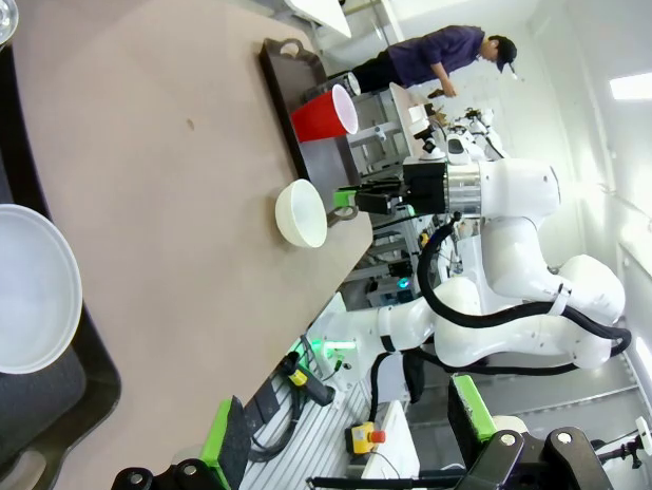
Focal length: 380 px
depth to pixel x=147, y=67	43.4 centimetres
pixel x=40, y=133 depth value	27.6 centimetres
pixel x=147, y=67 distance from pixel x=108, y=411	41.7 centimetres
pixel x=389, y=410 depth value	141.9 centimetres
